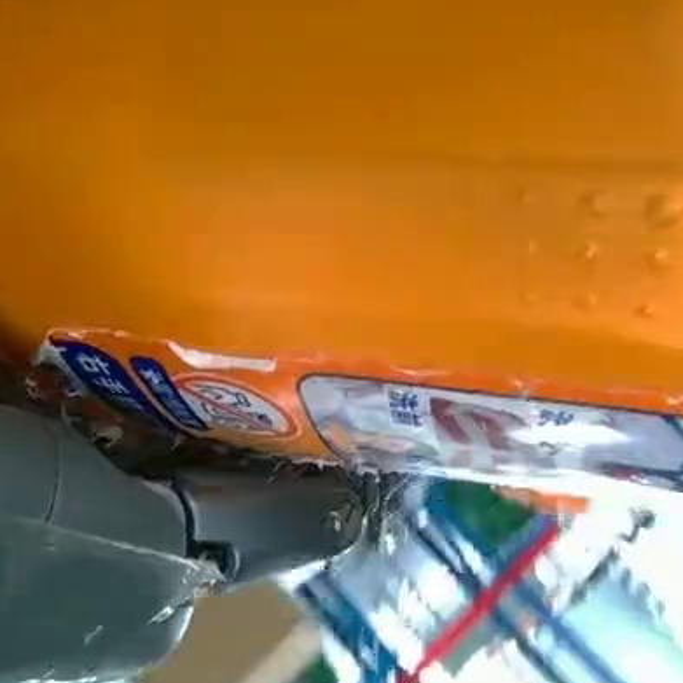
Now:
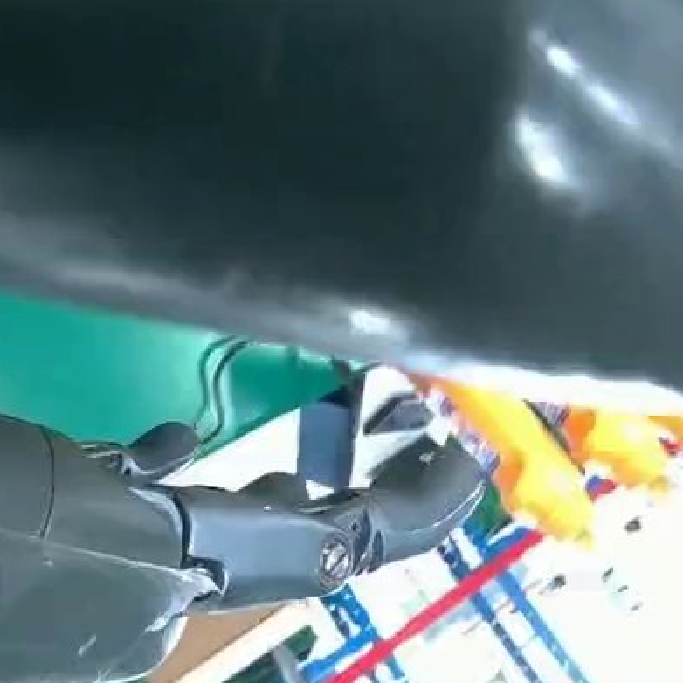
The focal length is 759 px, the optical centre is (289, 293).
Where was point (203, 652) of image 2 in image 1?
out of view
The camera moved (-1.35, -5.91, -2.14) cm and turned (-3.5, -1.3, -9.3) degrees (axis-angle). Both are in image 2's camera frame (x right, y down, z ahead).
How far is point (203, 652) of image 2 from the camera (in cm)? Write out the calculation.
Match in image 1: out of view, so can't triangulate
Estimated depth ≈ 111.3 cm
